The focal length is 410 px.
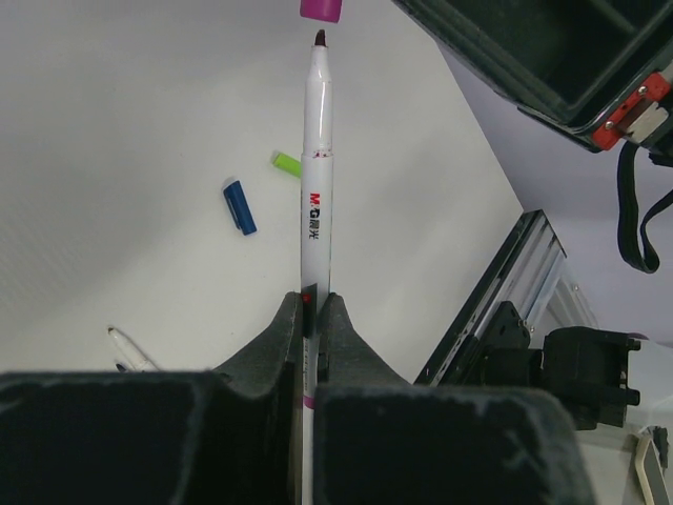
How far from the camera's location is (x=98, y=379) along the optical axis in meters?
0.035

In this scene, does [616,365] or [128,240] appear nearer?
[128,240]

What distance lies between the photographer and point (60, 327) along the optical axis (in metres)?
0.239

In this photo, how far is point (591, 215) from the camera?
60.0 cm

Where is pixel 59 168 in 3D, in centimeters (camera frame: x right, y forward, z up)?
(-17.1, 25.3, 5.4)

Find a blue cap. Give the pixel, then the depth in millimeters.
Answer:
(240, 206), 315 millimeters

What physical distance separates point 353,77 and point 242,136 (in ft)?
0.525

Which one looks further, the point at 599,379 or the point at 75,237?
the point at 599,379

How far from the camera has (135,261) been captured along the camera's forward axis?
0.887 feet

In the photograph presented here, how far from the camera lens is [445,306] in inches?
17.94

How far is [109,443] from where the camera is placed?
3.1 centimetres

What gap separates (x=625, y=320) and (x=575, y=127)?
0.713 meters

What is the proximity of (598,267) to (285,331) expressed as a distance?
68.9 centimetres

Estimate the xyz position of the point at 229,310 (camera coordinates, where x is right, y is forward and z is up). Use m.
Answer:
(-0.078, 0.304, -0.041)

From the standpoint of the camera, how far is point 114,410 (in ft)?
0.107

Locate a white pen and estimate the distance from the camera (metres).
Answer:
(318, 158), 0.116 metres

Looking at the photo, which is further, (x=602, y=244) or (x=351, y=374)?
(x=602, y=244)

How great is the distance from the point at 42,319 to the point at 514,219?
55.4cm

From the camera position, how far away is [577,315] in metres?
0.661
